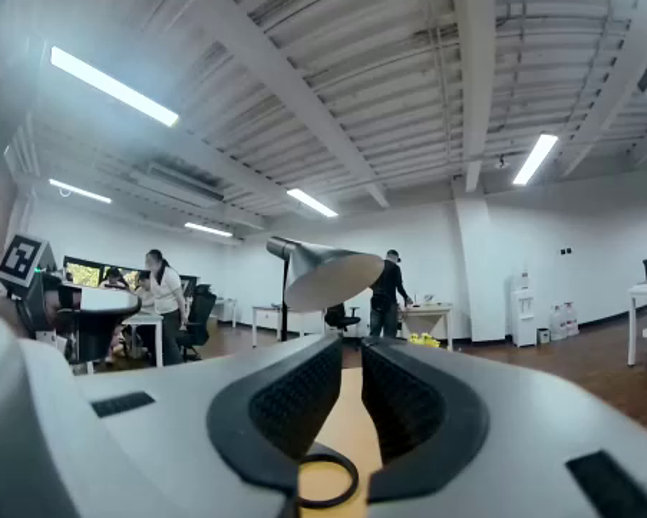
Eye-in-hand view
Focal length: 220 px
Input: Quick one: the point at column 333, row 134 nearer the lens than the point at column 495, row 280?
(A) No
(B) Yes
Output: (B)
Input: What is the depth value of the point at column 332, row 214?
(A) 7.9 ft
(B) 12.1 ft
Output: (B)
Input: Pick the farther one: the point at column 167, row 177 or the point at column 283, row 53.
(A) the point at column 283, row 53
(B) the point at column 167, row 177
Output: (B)
Input: How far does the camera sit from the point at column 544, row 170?
(A) 2.1 ft
(B) 8.1 ft
(C) 16.1 ft
(D) 4.1 ft
Output: (B)
